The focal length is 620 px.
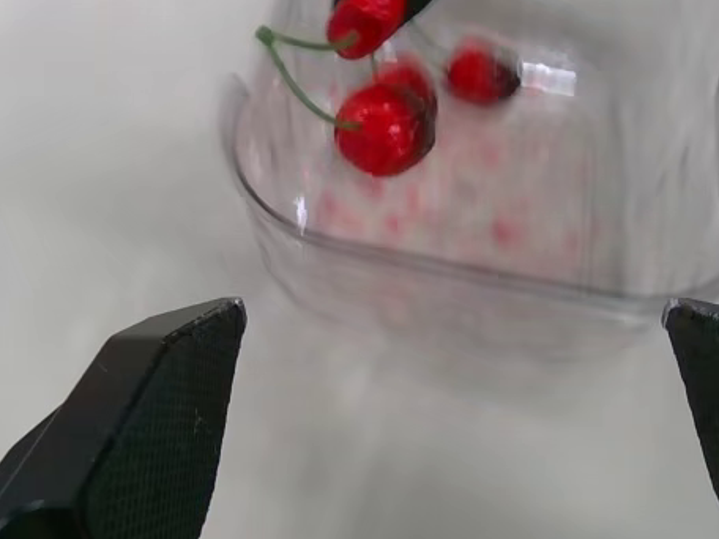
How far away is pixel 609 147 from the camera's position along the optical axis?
26.0 centimetres

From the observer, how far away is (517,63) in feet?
0.902

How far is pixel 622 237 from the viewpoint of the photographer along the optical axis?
24.1 cm

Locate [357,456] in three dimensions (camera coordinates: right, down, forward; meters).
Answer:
(0.000, 0.060, 0.199)

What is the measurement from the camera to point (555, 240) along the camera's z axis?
23.9 centimetres

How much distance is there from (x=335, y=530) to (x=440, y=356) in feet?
0.217

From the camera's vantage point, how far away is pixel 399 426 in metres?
0.204

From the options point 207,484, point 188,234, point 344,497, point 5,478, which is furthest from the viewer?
point 188,234

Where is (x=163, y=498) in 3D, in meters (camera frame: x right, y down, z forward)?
(-0.022, 0.025, 0.070)

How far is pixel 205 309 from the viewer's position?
94 millimetres

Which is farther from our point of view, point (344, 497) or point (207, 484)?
point (344, 497)

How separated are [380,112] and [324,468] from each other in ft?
0.393

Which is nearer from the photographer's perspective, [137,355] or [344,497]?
[137,355]

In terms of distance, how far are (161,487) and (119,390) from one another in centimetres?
1.2

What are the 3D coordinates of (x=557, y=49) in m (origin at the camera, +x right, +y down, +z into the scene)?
(0.091, -0.101, 0.280)

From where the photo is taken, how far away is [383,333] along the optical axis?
218 millimetres

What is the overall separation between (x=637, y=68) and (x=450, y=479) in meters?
0.205

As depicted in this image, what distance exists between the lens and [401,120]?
0.710 feet

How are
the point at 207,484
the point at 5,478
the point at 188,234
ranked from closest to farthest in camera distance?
the point at 5,478, the point at 207,484, the point at 188,234

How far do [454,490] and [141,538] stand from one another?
0.483 ft

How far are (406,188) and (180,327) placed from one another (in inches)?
6.78

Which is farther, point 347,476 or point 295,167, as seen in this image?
point 295,167

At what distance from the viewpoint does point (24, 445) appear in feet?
0.212
